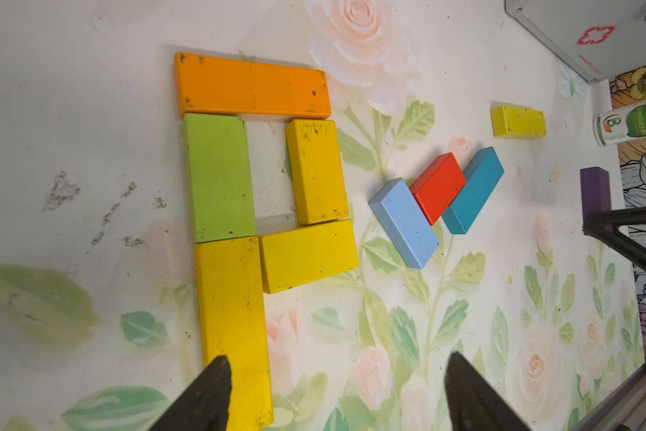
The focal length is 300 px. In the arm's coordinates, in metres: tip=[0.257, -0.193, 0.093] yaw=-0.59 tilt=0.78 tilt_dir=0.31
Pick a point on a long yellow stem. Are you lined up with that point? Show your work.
Long yellow stem: at (233, 328)
Going straight down, the gripper lands at: (268, 321)
Error right in the picture ≈ -0.017 m
Error up in the picture ≈ -0.002 m
Picture right, in the arm's axes = (cos(yaw), sin(yaw)) = (cos(-0.59), sin(-0.59)) = (0.831, -0.556)
Picture up, in the arm's axes = (-sin(yaw), cos(yaw)) = (0.556, 0.831)
Move = error right × picture right + error up × picture up = -0.017 × (0.831, -0.556) + (-0.002) × (0.556, 0.831) = (-0.015, 0.008) m
Target = tip + move = (0.257, -0.193) + (-0.015, 0.008) = (0.242, -0.185) m
Length of the move = √((-0.015)² + 0.008²) = 0.017 m
Lined up (within 0.02 m)? 0.017 < 0.02, so yes
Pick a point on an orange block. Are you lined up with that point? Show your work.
Orange block: at (251, 85)
Going straight down, the gripper lands at: (268, 321)
Error right in the picture ≈ -0.012 m
Error up in the picture ≈ 0.118 m
Picture right, in the arm's axes = (cos(yaw), sin(yaw)) = (cos(-0.59), sin(-0.59)) = (0.831, -0.556)
Picture up, in the arm's axes = (-sin(yaw), cos(yaw)) = (0.556, 0.831)
Move = error right × picture right + error up × picture up = -0.012 × (0.831, -0.556) + 0.118 × (0.556, 0.831) = (0.056, 0.105) m
Target = tip + move = (0.257, -0.193) + (0.056, 0.105) = (0.313, -0.088) m
Length of the move = √(0.056² + 0.105²) = 0.119 m
Lined up (within 0.02 m)? 0.119 ≥ 0.02, so no
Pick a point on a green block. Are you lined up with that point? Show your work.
Green block: at (217, 178)
Going straight down, the gripper lands at: (268, 321)
Error right in the picture ≈ -0.028 m
Error up in the picture ≈ 0.068 m
Picture right, in the arm's axes = (cos(yaw), sin(yaw)) = (cos(-0.59), sin(-0.59)) = (0.831, -0.556)
Picture up, in the arm's axes = (-sin(yaw), cos(yaw)) = (0.556, 0.831)
Move = error right × picture right + error up × picture up = -0.028 × (0.831, -0.556) + 0.068 × (0.556, 0.831) = (0.015, 0.072) m
Target = tip + move = (0.257, -0.193) + (0.015, 0.072) = (0.272, -0.121) m
Length of the move = √(0.015² + 0.072²) = 0.074 m
Lined up (within 0.02 m)? 0.074 ≥ 0.02, so no
